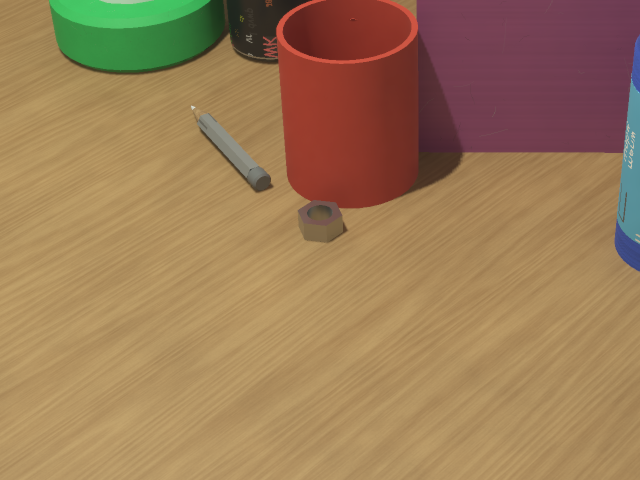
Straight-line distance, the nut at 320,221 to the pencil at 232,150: 7.9 centimeters.
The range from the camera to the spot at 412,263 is 63.7 centimeters.
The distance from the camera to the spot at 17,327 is 61.4 centimeters.
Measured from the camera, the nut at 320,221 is 64.9 centimeters away.
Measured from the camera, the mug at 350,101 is 63.6 centimeters away.
